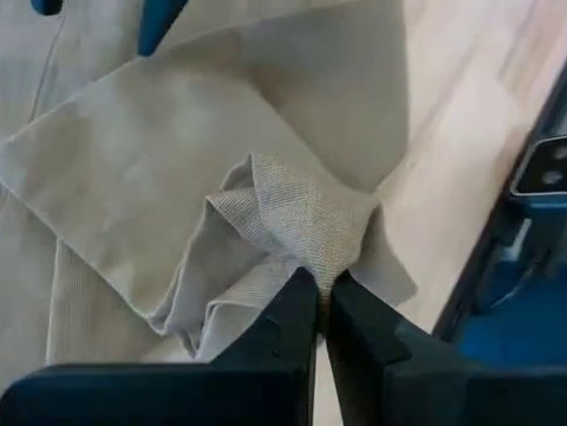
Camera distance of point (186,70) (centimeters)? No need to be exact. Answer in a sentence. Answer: From the lens, point (186,70) is about 18cm away.
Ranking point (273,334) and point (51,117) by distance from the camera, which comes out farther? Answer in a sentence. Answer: Comparing point (273,334) with point (51,117), the object at greater depth is point (51,117).
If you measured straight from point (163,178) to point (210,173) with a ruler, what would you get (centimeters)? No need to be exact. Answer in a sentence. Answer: Point (163,178) and point (210,173) sit about 2cm from each other.
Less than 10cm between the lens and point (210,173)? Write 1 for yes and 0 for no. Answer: 0
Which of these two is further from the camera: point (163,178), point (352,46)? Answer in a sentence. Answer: In terms of distance to the camera, between point (163,178) and point (352,46) the larger belongs to point (352,46).
